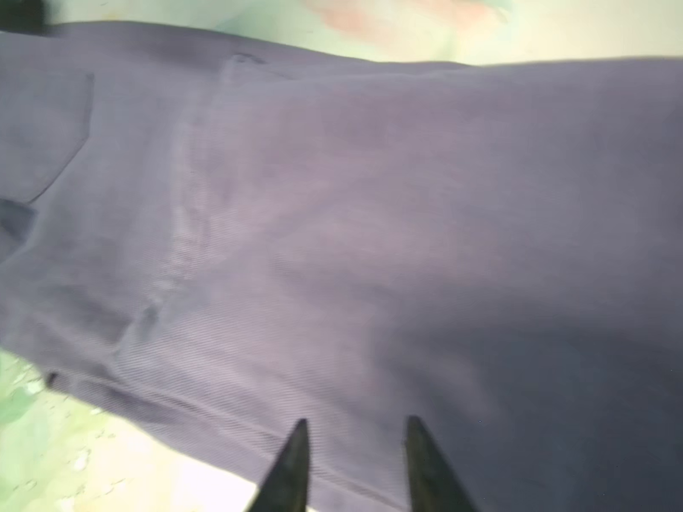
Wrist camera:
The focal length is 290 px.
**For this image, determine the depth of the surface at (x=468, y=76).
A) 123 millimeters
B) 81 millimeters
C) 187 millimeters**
C

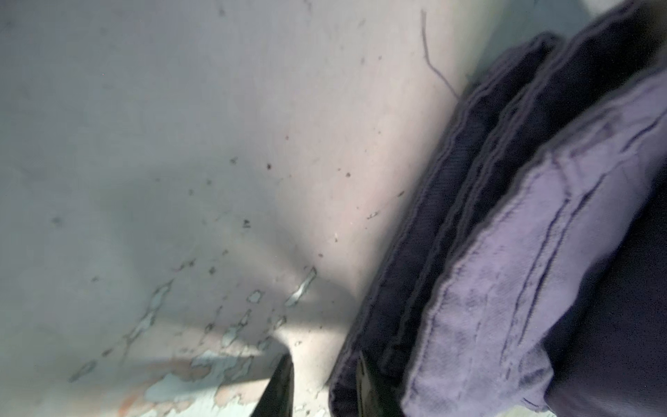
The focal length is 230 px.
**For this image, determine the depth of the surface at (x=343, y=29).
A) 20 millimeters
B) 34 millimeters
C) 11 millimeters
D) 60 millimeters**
D

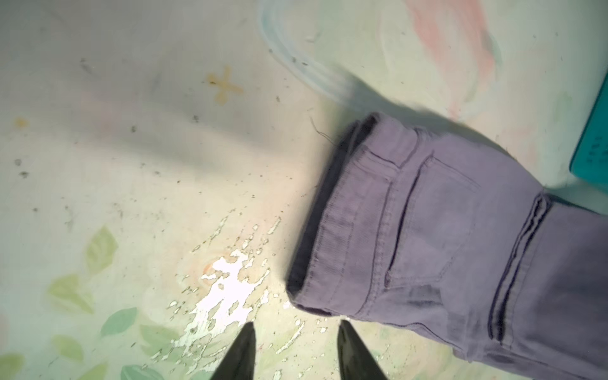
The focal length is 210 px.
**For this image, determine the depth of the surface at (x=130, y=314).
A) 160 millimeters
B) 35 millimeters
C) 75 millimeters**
A

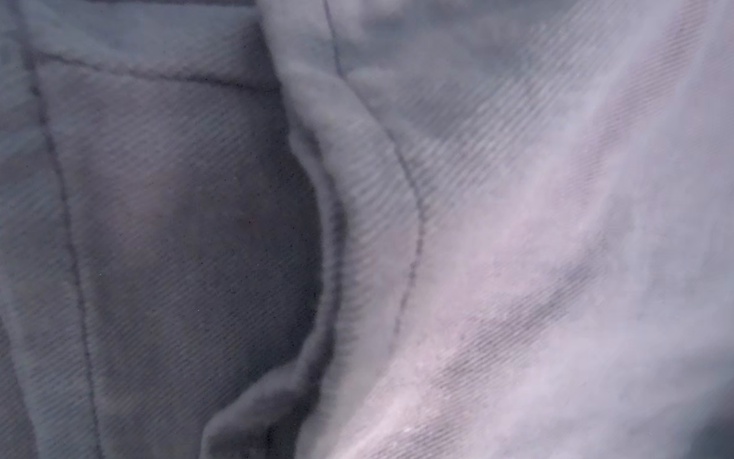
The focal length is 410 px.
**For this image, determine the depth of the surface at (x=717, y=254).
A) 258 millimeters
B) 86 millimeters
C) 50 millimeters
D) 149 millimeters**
D

